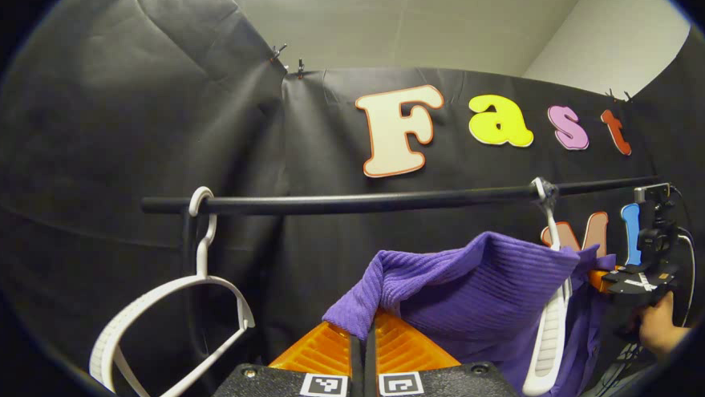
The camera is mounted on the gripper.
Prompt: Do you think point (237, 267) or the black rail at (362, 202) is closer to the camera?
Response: black rail at (362, 202)

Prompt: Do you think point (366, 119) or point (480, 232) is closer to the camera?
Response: point (480, 232)

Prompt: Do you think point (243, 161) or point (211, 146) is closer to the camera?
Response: point (211, 146)

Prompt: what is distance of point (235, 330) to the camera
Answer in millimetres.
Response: 404

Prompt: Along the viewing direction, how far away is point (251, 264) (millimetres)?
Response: 474

